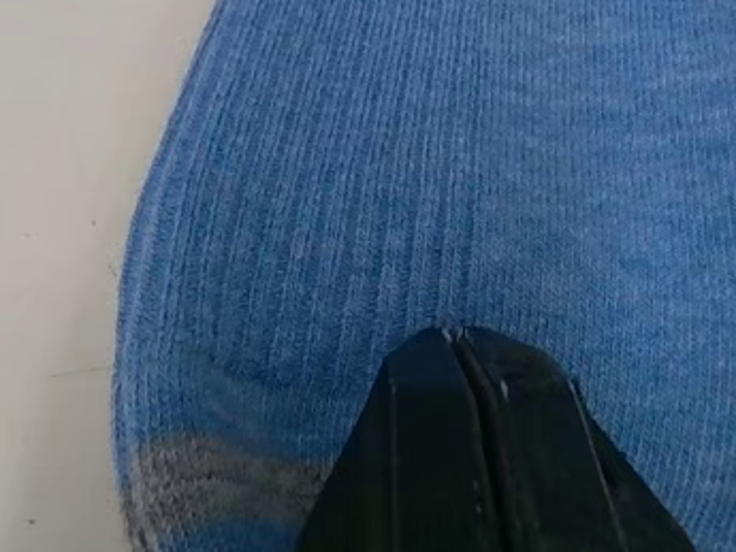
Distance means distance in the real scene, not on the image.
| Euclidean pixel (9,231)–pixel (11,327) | 0.014 m |
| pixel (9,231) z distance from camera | 0.109 m |
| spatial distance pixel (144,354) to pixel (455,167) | 0.043 m |
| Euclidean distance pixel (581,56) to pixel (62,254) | 0.071 m |
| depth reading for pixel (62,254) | 0.105 m |
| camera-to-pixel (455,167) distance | 0.104 m |
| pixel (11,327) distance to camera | 0.103 m |
